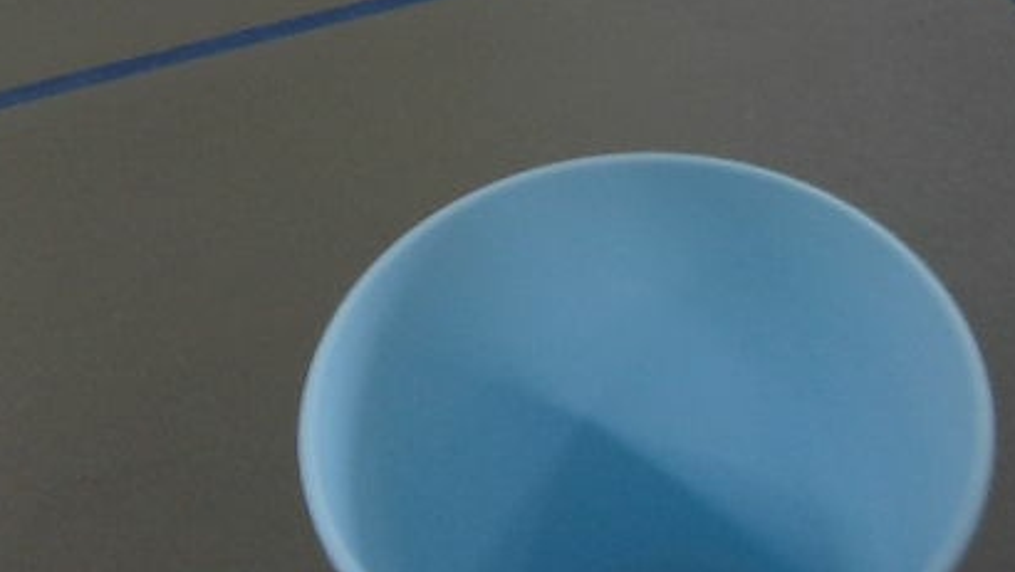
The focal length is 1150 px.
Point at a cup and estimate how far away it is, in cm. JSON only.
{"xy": [647, 437], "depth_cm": 18.4}
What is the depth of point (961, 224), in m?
0.262
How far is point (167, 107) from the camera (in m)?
0.327
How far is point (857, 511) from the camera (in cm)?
16.7
